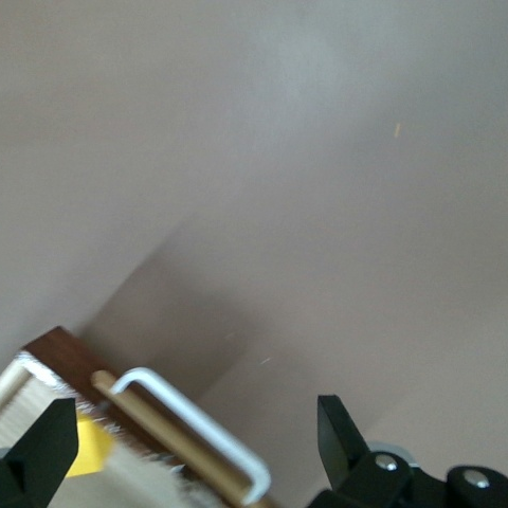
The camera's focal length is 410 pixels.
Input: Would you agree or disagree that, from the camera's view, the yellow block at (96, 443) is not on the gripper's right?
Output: Agree.
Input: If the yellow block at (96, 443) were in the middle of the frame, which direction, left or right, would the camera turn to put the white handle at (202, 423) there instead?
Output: Right.
